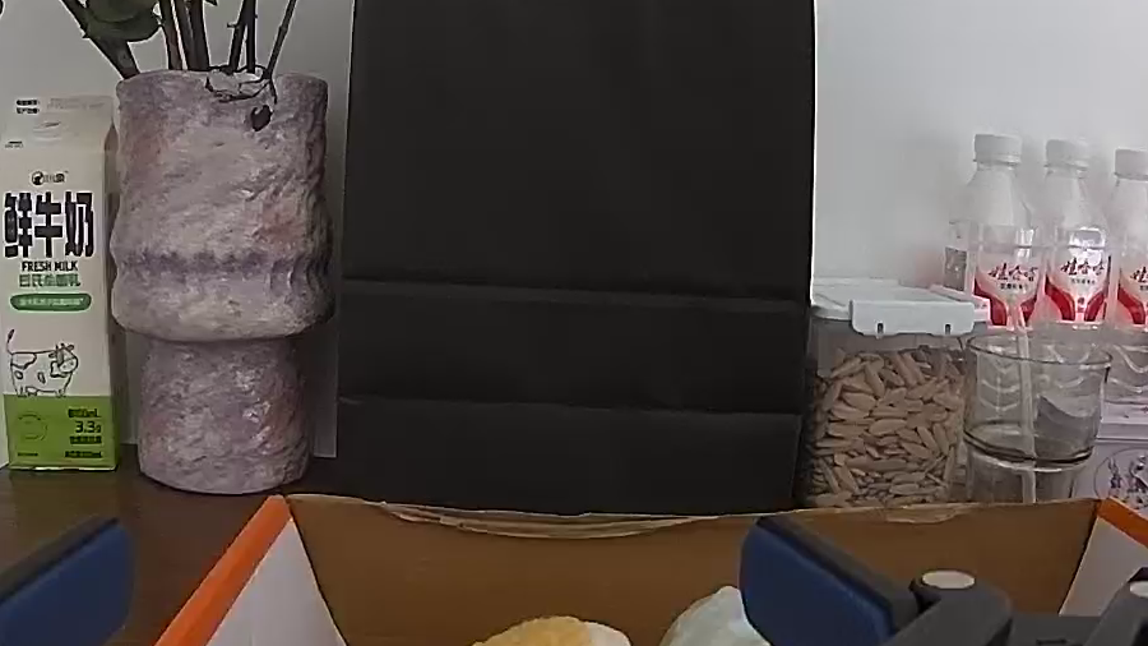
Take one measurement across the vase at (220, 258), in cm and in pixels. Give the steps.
True span ≈ 24.0 cm
Opposite edges: (220, 74), (220, 492)
Span in the image = 492 - 74 = 418 px
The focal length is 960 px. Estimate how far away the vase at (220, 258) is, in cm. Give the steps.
Depth = focal length · true span / span in the image = 960 · 24.0 / 418 = 55.1 cm
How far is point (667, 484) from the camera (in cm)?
50.7
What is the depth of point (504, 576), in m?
0.336
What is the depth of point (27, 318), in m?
0.555
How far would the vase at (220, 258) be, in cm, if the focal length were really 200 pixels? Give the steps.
Depth = focal length · true span / span in the image = 200 · 24.0 / 418 = 11.5 cm
